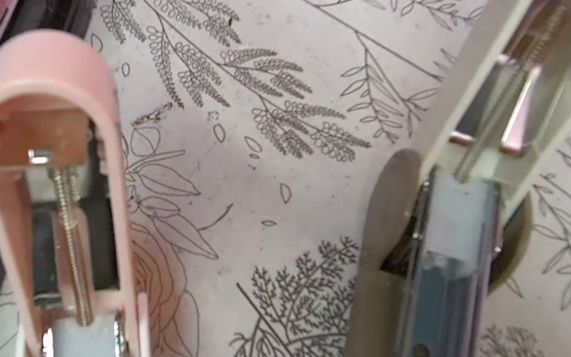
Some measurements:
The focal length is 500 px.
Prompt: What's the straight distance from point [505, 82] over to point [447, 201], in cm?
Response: Approximately 2.6 cm.

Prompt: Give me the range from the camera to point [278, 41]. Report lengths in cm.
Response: 16.2 cm, roughly.

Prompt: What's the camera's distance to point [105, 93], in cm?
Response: Estimated at 6.9 cm.

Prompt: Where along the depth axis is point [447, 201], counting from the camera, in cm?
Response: It's about 12.5 cm away.

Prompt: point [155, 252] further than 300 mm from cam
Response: No

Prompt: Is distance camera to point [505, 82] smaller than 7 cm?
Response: No

